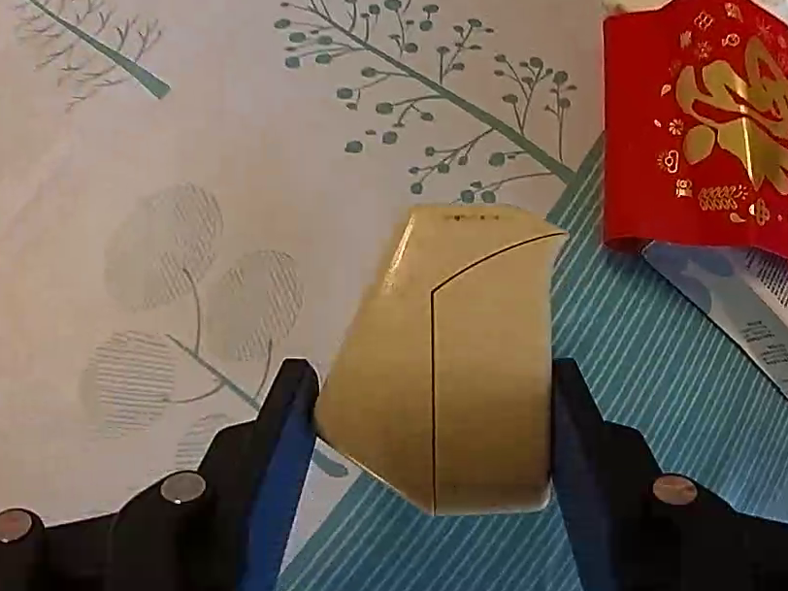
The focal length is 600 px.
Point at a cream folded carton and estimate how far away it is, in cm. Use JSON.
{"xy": [450, 375], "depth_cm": 10.4}
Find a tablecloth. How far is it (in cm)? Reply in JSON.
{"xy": [227, 53], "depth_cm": 19.8}
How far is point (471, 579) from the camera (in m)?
0.156
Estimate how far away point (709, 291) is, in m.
0.185
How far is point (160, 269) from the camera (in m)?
0.170
